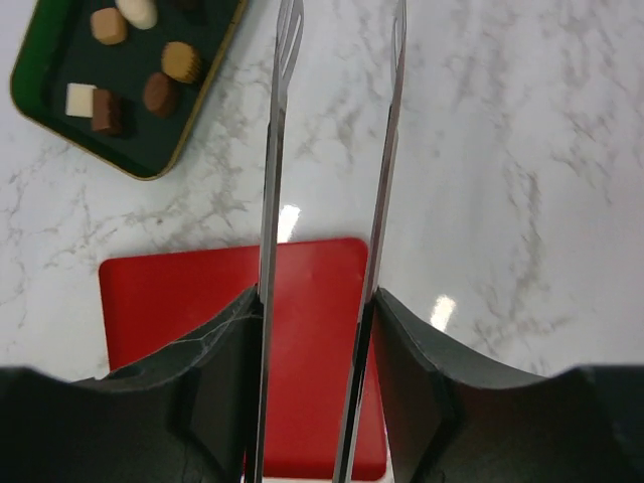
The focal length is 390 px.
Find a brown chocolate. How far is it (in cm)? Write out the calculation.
Location: (159, 93)
Opposite edges: (153, 112), (169, 79)
Size in pixels = √((169 − 153)² + (112 − 79)²) = 37 px
Physical size ≈ 3.1 cm
Distance from the camera = focal length × physical size ÷ size in pixels = 390 × 3.1 ÷ 37 = 32.7 cm
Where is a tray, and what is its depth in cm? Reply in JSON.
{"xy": [61, 54], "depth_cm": 36.3}
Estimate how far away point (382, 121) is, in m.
0.310
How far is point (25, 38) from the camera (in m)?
0.344
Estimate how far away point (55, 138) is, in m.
0.372
